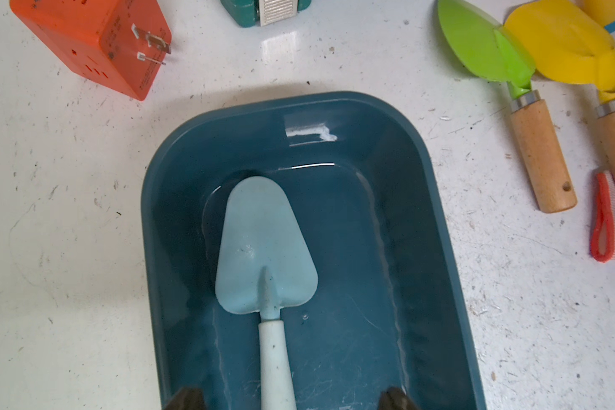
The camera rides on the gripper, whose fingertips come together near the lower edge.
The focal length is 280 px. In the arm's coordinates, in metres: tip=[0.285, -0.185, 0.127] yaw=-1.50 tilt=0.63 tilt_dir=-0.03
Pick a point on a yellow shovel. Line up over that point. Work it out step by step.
Yellow shovel: at (572, 48)
Where the gripper would land: (281, 344)
Error right in the picture ≈ 0.232 m
Error up in the picture ≈ 0.211 m
Picture right, in the arm's axes = (cos(yaw), sin(yaw)) = (cos(-1.50), sin(-1.50)) = (0.071, -0.997)
Picture up, in the arm's axes = (-sin(yaw), cos(yaw)) = (0.997, 0.071)
Move = error right · picture right + error up · picture up = 0.232 · (0.071, -0.997) + 0.211 · (0.997, 0.071) = (0.227, -0.216) m
Target = tip + move = (0.285, -0.185) + (0.227, -0.216) = (0.512, -0.401) m
Length of the move = √(0.227² + (-0.216)²) = 0.313 m
Lined up already (within 0.02 m)? 0.313 ≥ 0.02, so no
